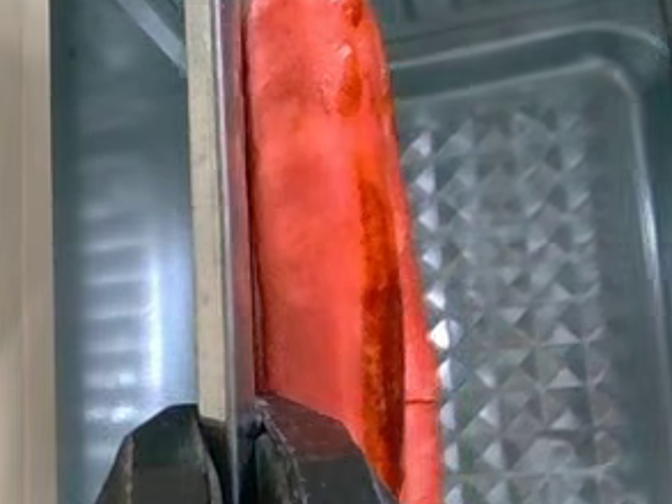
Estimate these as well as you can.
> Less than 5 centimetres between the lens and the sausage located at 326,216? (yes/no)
No.
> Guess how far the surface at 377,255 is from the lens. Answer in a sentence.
The distance between the lens and the surface at 377,255 is 10.5 centimetres.
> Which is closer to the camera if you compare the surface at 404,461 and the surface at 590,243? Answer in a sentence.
Out of the surface at 404,461 and the surface at 590,243, closest to the camera is the surface at 404,461.
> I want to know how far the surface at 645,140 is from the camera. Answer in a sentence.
The surface at 645,140 has a depth from the camera of 26.1 centimetres.
